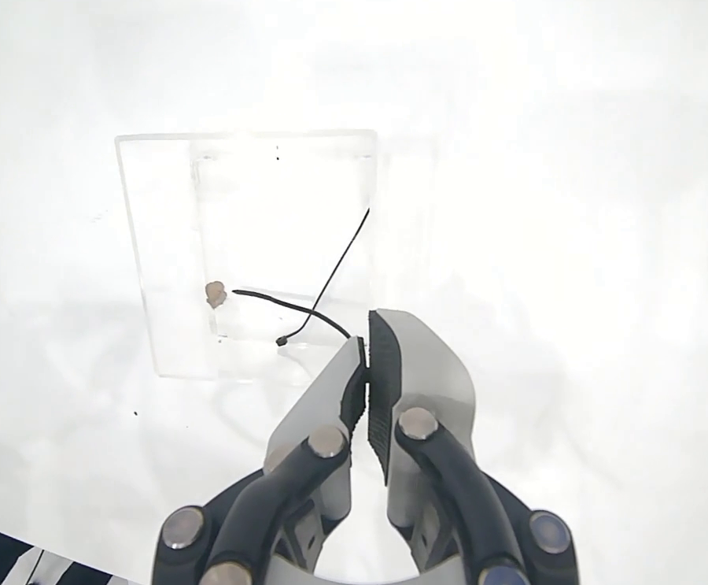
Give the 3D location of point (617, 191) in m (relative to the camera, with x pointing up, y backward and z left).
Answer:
(0.041, -0.151, -0.109)

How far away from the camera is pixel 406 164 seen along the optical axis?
0.164 meters

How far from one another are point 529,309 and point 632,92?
97mm

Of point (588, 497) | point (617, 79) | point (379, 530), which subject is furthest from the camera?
point (379, 530)

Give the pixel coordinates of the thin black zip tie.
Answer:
(312, 311)

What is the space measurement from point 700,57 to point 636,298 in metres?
0.100

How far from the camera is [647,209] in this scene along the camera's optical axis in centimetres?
15.1

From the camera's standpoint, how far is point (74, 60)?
0.178 meters

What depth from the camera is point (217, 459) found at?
0.218 m

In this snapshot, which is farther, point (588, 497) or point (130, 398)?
point (130, 398)

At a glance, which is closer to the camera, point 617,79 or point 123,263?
point 617,79

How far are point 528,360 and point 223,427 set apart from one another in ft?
0.548

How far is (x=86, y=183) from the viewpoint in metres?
0.191

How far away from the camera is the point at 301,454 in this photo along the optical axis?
0.262 feet

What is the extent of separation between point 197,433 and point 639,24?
28.4cm

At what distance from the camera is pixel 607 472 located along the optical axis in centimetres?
18.0

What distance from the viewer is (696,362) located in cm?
16.0

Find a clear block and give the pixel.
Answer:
[164,278]

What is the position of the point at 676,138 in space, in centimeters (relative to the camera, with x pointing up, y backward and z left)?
(6.2, -14.3, -12.9)
